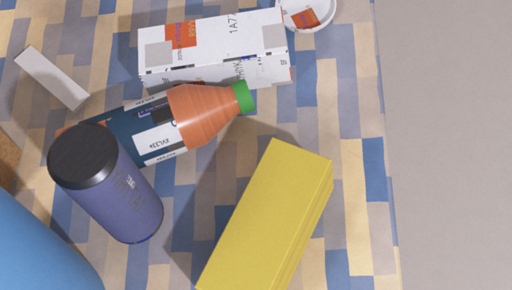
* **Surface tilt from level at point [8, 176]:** 90 degrees
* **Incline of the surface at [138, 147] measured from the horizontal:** 52 degrees
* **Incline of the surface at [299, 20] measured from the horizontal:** 0 degrees
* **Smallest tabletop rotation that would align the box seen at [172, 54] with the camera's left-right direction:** 5 degrees
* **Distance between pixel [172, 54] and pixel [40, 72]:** 15.9cm
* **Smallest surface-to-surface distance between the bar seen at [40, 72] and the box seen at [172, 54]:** 6.3cm
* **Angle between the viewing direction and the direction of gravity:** 27 degrees
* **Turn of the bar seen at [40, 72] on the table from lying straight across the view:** 42 degrees
